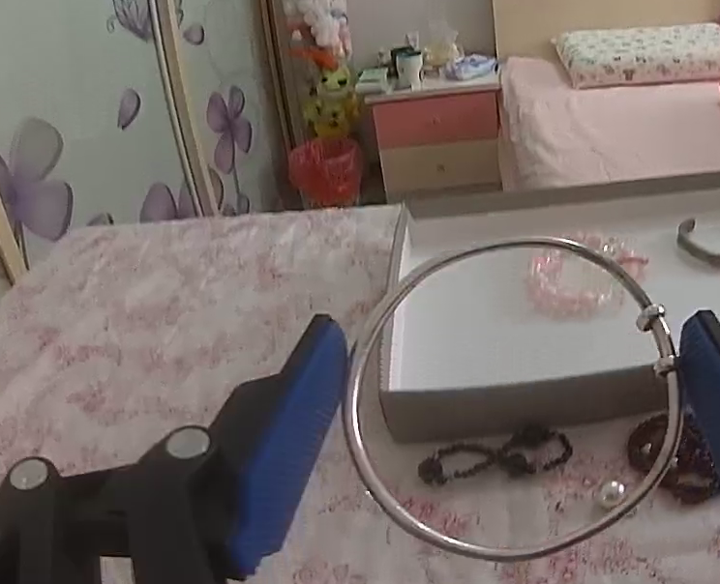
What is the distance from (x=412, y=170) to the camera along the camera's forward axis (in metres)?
2.082

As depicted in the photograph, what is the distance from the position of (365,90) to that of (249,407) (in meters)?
1.994

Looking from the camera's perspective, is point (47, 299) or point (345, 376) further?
point (47, 299)

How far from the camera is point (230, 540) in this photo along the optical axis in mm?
70

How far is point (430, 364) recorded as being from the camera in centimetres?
33.3

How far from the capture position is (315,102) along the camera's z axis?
2.143 meters

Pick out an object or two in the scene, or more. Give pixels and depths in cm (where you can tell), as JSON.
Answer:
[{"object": "thin silver wire bangle", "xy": [364, 446]}, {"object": "dark red bead bracelet", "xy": [654, 446]}, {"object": "loose white pearl", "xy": [611, 496]}, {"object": "pink floral bedspread", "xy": [132, 320], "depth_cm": 43.2}]

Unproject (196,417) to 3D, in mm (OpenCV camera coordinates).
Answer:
(-96, 74, 332)

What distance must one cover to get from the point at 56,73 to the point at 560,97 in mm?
1386

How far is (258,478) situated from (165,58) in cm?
161.0

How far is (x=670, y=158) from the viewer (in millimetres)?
1186

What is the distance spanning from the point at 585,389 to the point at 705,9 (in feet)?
7.389

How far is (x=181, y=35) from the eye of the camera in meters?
1.514

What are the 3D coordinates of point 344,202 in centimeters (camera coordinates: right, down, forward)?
(-5.8, -30.9, 207.2)

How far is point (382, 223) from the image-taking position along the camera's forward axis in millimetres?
499

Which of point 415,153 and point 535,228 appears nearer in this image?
point 535,228

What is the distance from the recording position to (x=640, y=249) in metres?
0.381

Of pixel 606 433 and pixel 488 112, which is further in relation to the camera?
pixel 488 112
